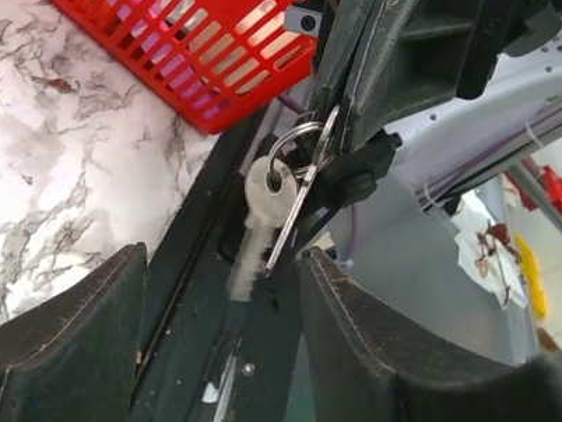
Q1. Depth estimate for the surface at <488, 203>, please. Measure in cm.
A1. It's about 107.8 centimeters away.

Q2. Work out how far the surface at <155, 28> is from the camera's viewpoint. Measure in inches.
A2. About 18.1 inches.

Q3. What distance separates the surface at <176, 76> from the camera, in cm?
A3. I'd say 49.8 centimeters.

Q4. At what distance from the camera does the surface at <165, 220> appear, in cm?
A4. Its depth is about 45.5 centimeters.

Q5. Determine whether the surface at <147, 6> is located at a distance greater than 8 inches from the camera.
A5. yes

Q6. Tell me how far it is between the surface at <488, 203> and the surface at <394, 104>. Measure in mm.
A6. It's about 982 millimeters.

